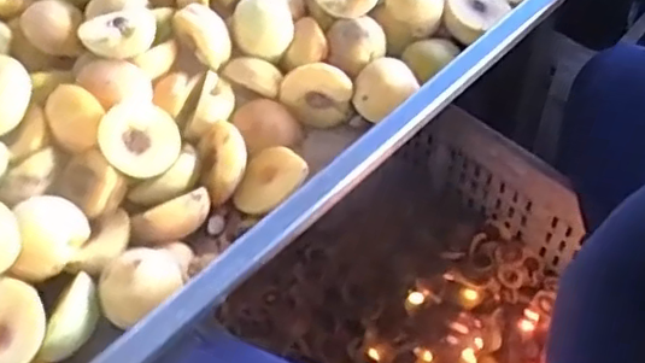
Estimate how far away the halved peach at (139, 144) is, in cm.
56.5
